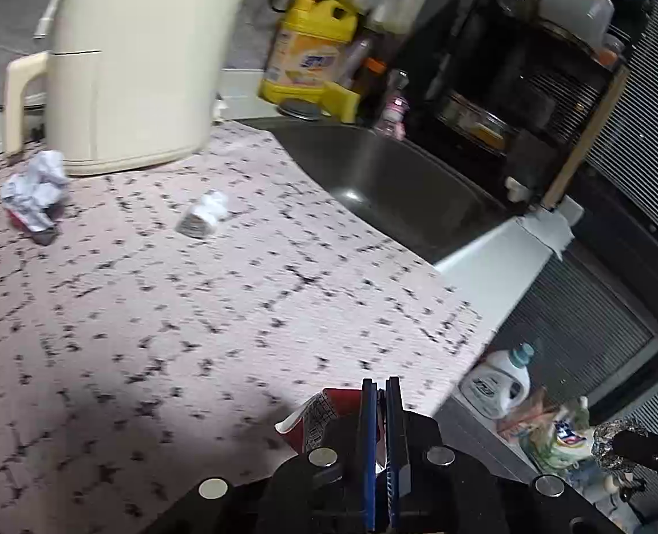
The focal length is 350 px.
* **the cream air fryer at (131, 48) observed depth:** 0.23m
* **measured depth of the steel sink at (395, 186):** 0.66m
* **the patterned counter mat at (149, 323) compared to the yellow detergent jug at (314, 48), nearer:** The patterned counter mat
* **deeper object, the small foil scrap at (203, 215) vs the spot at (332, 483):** The small foil scrap at (203, 215)
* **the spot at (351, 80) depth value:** 0.71m
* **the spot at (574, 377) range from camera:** 0.76m
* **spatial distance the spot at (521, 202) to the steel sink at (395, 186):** 0.24m
